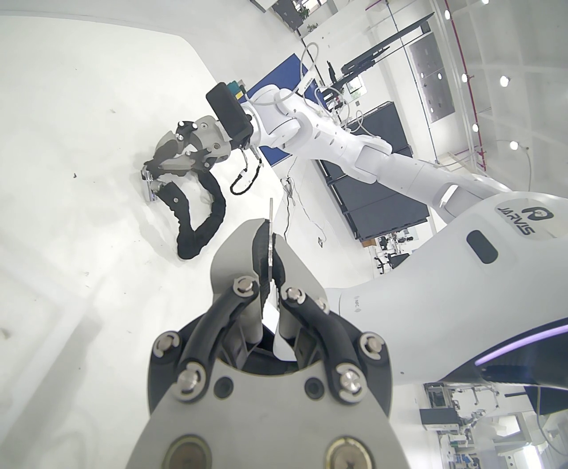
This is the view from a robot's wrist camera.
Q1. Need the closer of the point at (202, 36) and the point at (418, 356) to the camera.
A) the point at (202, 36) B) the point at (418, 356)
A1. B) the point at (418, 356)

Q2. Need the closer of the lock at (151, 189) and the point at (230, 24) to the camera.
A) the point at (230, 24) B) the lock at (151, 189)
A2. B) the lock at (151, 189)

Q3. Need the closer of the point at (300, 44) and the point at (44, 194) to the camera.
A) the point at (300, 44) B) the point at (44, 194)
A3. B) the point at (44, 194)

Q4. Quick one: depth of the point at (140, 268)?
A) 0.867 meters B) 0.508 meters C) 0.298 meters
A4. C) 0.298 meters

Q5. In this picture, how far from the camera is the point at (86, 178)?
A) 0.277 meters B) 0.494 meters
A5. A) 0.277 meters

